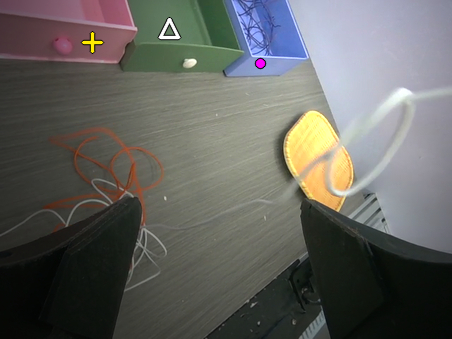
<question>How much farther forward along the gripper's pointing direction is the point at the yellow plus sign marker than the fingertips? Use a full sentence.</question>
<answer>In the pointing direction, the distance still to close between the jaws and the point at the yellow plus sign marker is 23.9 centimeters.</answer>
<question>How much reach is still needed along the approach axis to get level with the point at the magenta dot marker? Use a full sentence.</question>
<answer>To be level with the point at the magenta dot marker, the gripper must still advance 37.6 centimeters.</answer>
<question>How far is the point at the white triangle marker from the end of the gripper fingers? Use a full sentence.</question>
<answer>The point at the white triangle marker lies roughly 39.8 centimeters from the fingertips.</answer>
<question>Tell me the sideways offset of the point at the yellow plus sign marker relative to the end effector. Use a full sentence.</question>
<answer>The off-center distance of the point at the yellow plus sign marker from the gripper centerline is 15.0 centimeters to the left.</answer>
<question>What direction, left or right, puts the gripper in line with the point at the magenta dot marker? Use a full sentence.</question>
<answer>To reach the point at the magenta dot marker, the hand has to go right.</answer>
